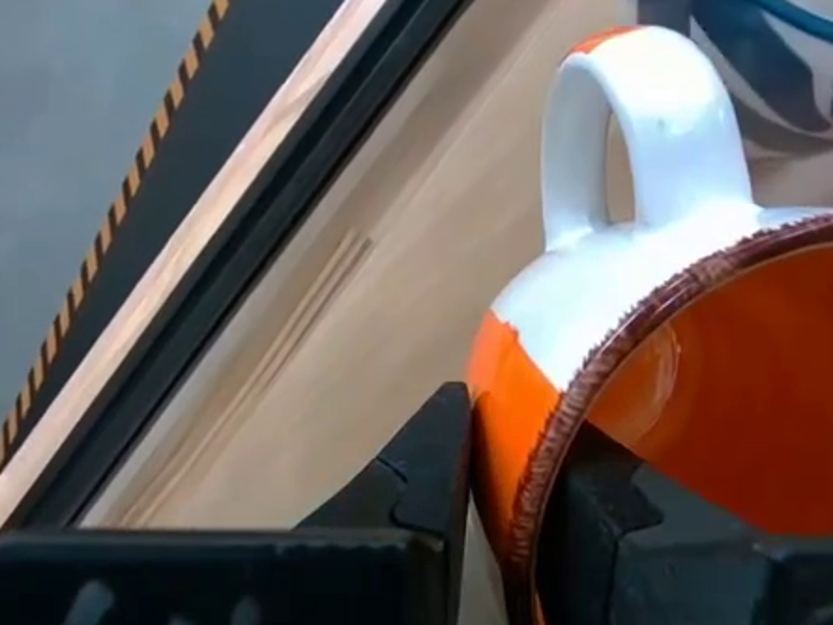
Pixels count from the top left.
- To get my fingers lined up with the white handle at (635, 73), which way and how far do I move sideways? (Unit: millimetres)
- right by 15 mm
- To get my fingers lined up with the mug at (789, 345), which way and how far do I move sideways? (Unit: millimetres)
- right by 53 mm
